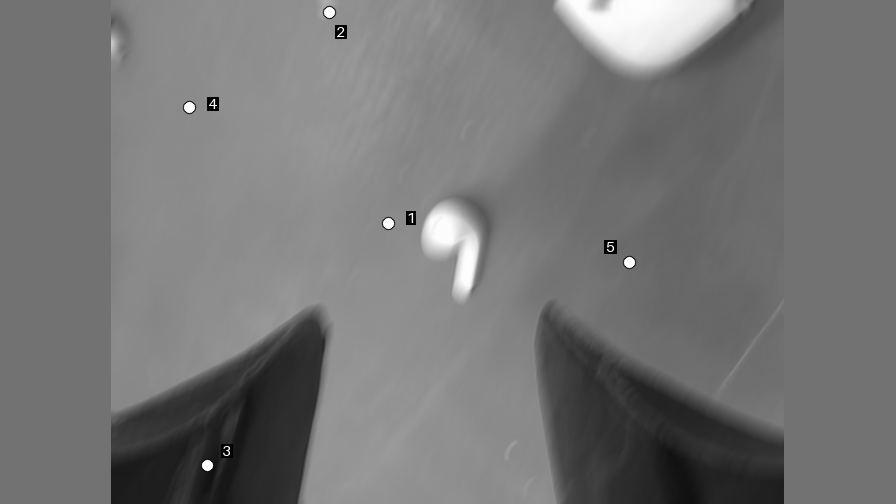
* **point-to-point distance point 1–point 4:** 3.9 in
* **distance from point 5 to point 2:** 5.0 in
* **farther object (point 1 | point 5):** point 1
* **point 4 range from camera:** 9.0 in
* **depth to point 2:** 7.5 in
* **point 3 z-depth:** 2.9 in
